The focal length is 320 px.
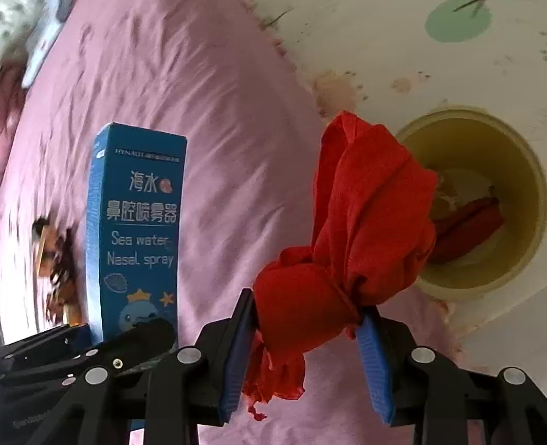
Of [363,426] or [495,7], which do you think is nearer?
[363,426]

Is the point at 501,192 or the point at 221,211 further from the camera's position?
the point at 501,192

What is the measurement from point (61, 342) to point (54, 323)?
0.478 metres

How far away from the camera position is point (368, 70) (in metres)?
0.742

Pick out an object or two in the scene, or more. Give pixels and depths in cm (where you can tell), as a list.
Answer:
- knotted red plastic bag (357, 252): 9.2 cm
- pink bedsheet (162, 76): 37.9 cm
- yellow bin (528, 226)

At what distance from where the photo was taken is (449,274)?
1.768 ft

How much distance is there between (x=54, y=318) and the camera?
502 mm

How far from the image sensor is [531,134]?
0.517m

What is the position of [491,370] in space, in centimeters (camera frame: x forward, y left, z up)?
(54.9, -49.9, -35.4)

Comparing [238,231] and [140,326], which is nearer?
[140,326]

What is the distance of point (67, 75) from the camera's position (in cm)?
67.3

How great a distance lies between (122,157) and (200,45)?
30.0 centimetres

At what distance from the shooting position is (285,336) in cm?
10.6

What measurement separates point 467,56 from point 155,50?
2.324 ft

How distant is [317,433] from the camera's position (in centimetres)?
21.0

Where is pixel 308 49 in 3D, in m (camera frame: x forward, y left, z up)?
(0.843, -0.096, 0.518)

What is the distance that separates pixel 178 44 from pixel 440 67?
62.4 cm

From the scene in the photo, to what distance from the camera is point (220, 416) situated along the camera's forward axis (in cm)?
6.7
